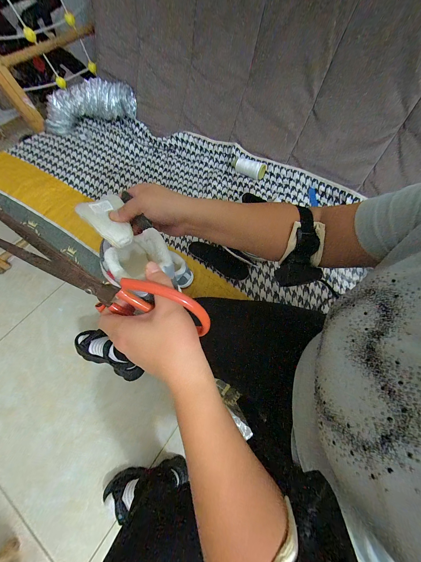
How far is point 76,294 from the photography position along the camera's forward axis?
942mm

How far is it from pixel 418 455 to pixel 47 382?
1.071 metres

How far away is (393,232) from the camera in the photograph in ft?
0.765

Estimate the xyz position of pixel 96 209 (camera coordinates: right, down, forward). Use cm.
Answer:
(-14.3, -9.0, 26.1)

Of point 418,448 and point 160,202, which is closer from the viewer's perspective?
point 418,448

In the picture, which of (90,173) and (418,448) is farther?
(90,173)

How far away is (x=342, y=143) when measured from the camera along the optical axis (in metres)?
0.615

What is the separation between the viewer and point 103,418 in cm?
75.7

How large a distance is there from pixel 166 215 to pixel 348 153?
0.669 metres

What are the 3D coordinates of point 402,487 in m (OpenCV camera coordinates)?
(0.129, 0.139, 0.139)

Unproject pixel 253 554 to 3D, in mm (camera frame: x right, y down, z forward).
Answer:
(31, 196, 148)

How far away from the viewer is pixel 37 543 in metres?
0.617

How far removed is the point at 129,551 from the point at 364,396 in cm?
44.4

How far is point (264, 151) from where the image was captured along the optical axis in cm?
84.0

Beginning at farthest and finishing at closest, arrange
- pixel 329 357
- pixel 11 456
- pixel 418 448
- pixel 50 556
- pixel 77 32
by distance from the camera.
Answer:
pixel 77 32
pixel 11 456
pixel 50 556
pixel 329 357
pixel 418 448

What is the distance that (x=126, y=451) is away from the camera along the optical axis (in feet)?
2.354

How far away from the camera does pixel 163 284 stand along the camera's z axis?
0.631 feet

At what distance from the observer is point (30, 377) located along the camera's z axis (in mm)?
820

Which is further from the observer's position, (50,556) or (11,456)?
(11,456)

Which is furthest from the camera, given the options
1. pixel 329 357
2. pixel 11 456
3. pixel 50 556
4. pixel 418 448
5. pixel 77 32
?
pixel 77 32

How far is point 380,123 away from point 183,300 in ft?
2.416

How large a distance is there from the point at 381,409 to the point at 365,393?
0.016m

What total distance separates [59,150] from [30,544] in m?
1.294
